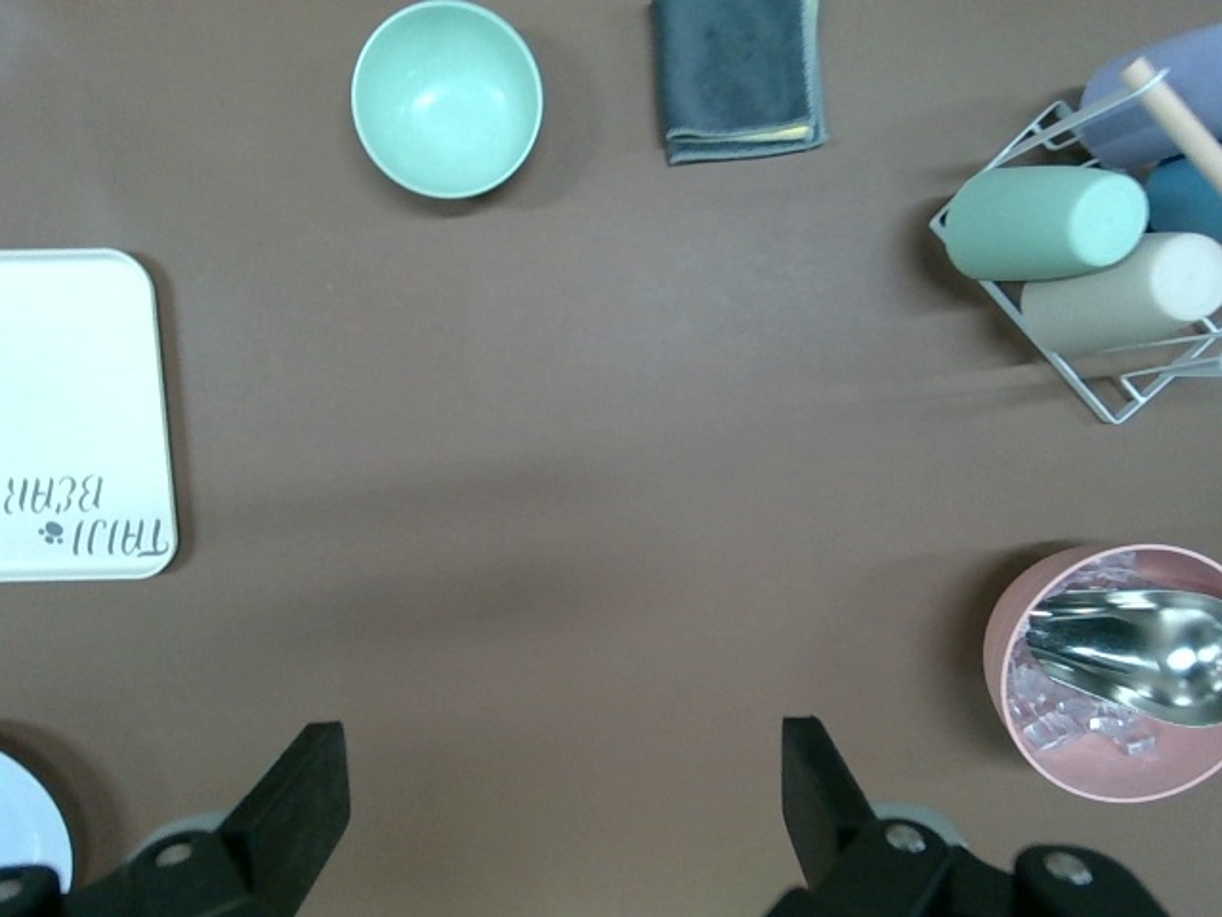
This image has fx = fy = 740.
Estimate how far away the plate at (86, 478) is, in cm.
60.8
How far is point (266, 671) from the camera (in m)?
0.630
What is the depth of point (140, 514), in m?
0.610
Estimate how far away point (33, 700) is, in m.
0.635
